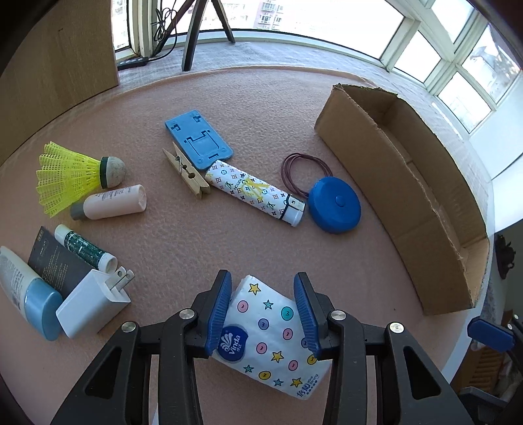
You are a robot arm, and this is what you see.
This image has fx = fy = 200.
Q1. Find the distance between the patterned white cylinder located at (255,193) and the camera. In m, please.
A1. 0.150 m or so.

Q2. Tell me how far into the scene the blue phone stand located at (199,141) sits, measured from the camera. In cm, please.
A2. The blue phone stand located at (199,141) sits about 16.6 cm away.

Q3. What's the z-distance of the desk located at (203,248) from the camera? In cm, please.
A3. I'd say 13.6 cm.

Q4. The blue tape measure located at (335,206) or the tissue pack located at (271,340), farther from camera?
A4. The blue tape measure is the more distant one.

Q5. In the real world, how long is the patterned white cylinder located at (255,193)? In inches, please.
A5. 3.2 in.

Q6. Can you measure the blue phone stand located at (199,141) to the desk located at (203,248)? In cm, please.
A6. Looks like 9.8 cm.

